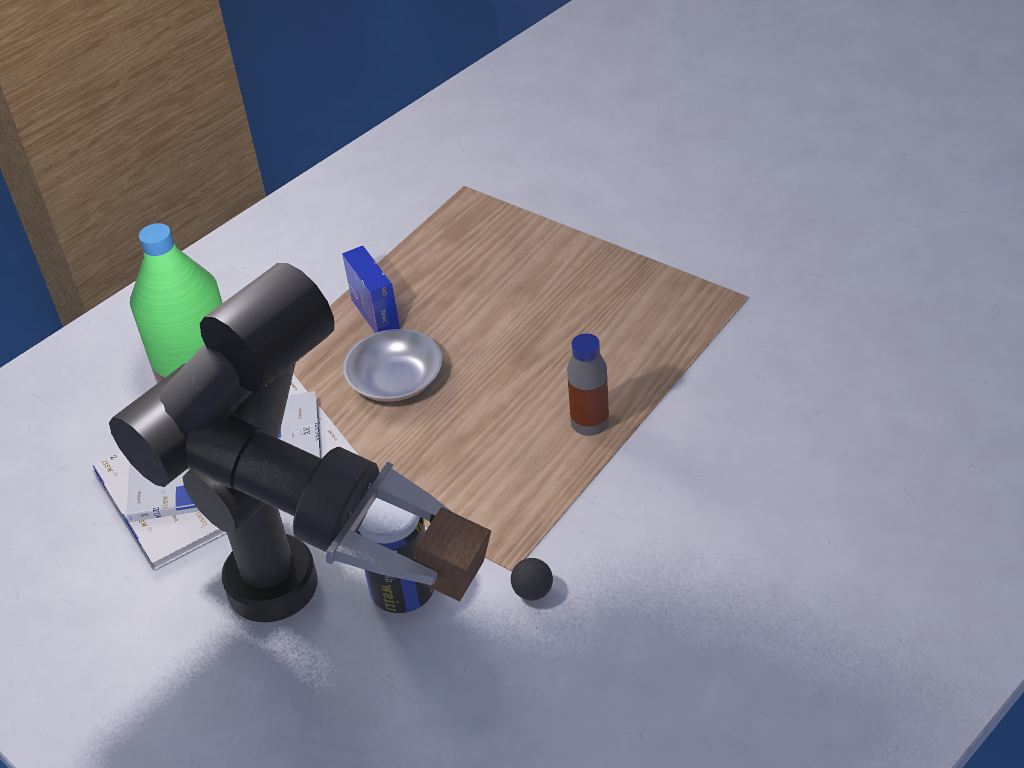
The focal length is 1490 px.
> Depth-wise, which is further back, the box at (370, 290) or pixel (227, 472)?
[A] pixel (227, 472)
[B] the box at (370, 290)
B
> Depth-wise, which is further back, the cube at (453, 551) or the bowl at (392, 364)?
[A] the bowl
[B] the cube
A
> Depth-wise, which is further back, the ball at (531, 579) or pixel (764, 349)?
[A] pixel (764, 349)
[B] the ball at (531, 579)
A
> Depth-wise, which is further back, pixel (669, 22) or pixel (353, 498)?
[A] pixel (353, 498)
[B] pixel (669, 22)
B
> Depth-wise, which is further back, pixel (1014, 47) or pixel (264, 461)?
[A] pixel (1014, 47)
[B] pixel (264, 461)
A
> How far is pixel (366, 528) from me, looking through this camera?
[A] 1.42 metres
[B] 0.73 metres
A
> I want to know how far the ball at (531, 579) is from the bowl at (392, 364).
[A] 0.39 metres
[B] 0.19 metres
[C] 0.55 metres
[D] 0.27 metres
A
